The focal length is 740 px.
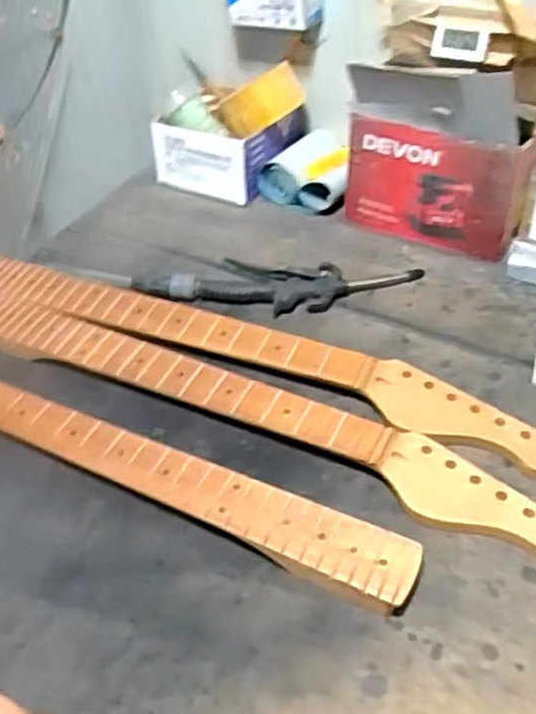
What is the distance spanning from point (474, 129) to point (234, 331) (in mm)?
324

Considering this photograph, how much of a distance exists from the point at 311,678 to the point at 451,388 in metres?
0.292

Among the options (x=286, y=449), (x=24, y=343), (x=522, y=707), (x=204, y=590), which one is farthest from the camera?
(x=24, y=343)

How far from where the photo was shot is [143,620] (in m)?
0.569

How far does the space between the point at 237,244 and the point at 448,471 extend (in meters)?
0.389

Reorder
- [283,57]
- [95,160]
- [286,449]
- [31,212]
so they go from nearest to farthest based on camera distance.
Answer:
[286,449], [283,57], [95,160], [31,212]

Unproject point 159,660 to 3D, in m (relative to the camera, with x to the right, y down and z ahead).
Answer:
(-0.081, 0.225, 0.548)

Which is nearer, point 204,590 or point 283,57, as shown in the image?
point 204,590

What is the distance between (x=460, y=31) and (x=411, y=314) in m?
0.302

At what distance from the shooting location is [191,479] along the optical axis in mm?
630

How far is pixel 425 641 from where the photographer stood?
55.1 cm

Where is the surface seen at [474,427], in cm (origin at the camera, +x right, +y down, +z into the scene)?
(18.3, 6.2, 66.7)

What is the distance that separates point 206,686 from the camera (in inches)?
20.87

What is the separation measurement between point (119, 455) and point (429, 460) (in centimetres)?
27.2

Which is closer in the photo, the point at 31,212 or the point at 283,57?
the point at 283,57

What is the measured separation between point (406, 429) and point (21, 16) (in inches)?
31.72

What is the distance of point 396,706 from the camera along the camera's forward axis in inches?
20.51

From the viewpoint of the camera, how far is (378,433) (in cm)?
65.3

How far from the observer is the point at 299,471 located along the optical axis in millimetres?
656

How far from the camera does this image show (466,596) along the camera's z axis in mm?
573

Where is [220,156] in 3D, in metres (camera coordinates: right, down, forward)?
(-0.060, -0.249, 0.907)

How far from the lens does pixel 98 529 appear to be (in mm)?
620

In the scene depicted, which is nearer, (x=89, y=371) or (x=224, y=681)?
(x=224, y=681)
